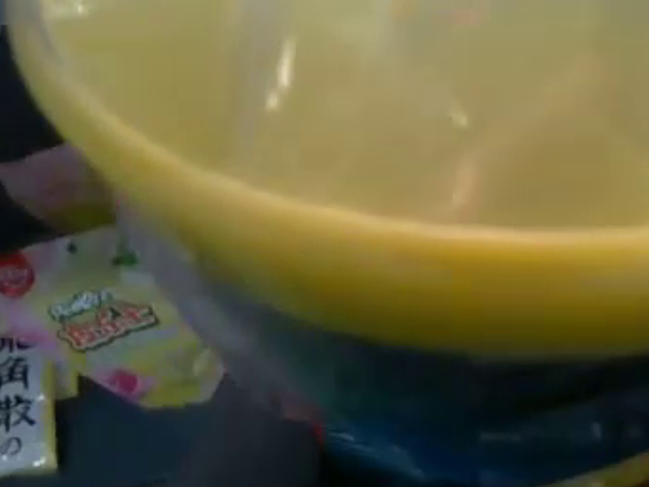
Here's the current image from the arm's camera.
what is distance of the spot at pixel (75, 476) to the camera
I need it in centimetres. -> Approximately 61.1 cm.
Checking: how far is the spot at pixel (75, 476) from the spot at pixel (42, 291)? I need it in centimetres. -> Approximately 20.0 cm.
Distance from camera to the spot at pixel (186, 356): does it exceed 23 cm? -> Yep.
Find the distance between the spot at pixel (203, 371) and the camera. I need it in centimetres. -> Approximately 57.7 cm.
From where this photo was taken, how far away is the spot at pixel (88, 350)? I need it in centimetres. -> Approximately 54.0 cm.
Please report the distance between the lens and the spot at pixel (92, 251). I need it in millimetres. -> Approximately 500 mm.
